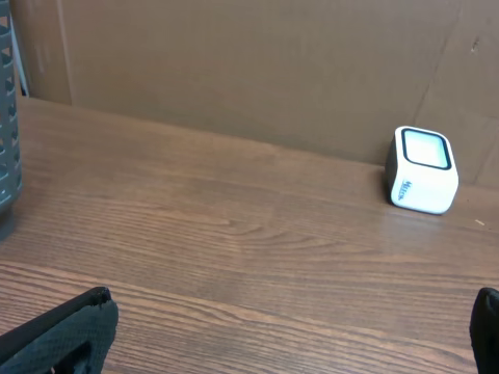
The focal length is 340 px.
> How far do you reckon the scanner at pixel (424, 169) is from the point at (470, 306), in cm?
20.0 cm
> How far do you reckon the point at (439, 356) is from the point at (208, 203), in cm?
29.9 cm
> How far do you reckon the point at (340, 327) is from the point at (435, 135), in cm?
37.2 cm
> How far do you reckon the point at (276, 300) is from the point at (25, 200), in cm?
30.4 cm
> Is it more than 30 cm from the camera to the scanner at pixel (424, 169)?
yes
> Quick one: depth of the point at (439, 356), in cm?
27.7 cm
